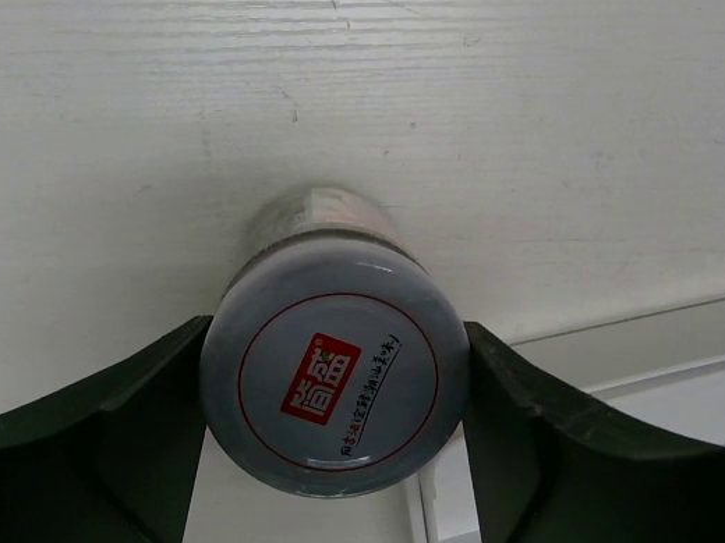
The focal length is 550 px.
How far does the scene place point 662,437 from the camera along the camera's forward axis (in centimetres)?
7.1

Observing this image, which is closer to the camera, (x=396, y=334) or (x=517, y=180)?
(x=396, y=334)

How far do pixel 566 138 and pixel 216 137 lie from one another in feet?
0.43

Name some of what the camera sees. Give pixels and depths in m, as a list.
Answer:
- squat jar (332,378): 0.121 m

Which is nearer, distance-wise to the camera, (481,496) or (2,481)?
(2,481)

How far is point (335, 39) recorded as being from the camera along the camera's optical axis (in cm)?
19.0

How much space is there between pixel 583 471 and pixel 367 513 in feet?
0.68

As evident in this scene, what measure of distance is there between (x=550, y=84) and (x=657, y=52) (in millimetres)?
44

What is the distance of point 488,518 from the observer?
111 millimetres

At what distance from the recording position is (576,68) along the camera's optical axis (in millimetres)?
205

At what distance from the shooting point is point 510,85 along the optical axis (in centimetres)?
20.4

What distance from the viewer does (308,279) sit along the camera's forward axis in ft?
0.38

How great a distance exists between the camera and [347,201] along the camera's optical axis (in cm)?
19.5

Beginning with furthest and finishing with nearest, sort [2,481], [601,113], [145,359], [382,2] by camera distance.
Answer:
1. [601,113]
2. [382,2]
3. [145,359]
4. [2,481]

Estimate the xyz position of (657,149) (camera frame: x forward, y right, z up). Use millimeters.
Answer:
(219, 118, 49)

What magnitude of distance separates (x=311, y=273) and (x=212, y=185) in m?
0.10

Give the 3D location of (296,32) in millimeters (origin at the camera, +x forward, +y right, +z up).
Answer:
(188, -23, 82)

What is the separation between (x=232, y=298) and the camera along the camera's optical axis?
11.7 cm
